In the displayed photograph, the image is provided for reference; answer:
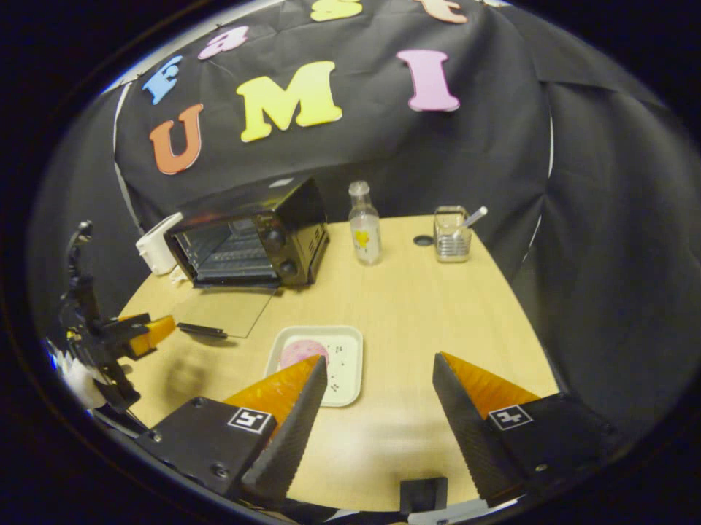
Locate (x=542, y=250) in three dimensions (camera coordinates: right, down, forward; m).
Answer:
(0.749, -0.061, 0.690)

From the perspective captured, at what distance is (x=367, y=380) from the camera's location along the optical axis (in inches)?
10.93

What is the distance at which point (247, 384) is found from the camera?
29.5 cm

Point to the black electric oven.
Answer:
(256, 234)

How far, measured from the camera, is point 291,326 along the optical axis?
37.1 centimetres

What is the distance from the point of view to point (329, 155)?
2.201ft

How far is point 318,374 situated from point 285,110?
808 mm

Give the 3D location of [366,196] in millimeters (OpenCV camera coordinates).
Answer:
(28, -142, 426)

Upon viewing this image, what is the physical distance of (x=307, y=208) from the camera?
491 mm

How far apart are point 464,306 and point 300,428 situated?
0.349 metres

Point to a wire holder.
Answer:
[453, 234]

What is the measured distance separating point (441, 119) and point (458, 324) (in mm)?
662

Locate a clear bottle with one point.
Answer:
(364, 234)

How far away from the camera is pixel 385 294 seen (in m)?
0.417

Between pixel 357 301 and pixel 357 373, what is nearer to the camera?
pixel 357 373

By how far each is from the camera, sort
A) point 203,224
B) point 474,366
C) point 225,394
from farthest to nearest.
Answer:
point 203,224
point 225,394
point 474,366

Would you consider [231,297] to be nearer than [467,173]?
Yes

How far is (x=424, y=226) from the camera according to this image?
2.006 feet

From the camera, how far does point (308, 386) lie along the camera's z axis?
10.5 centimetres

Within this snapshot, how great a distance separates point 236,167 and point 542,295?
130.1cm

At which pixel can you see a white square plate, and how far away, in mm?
(345, 364), 306 mm
